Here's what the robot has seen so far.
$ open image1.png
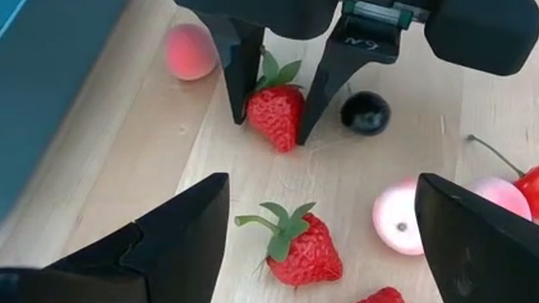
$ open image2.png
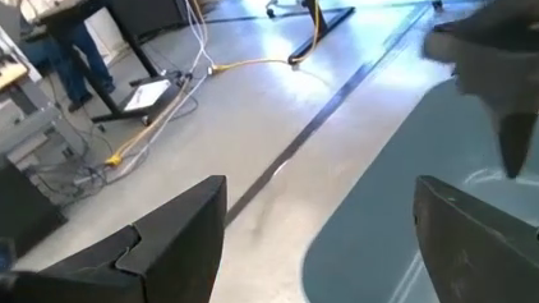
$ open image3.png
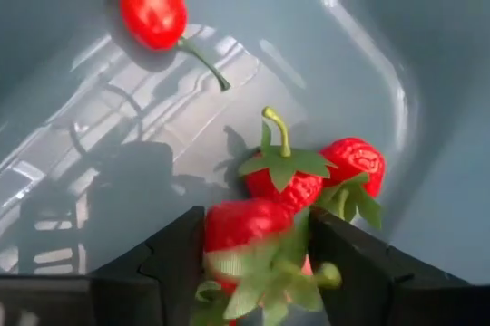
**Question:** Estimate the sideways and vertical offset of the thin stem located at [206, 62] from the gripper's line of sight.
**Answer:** 1.8 cm to the left and 5.4 cm up

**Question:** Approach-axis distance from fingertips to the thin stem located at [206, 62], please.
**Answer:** 3.9 cm

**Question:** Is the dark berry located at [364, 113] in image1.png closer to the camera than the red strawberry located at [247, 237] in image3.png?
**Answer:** no

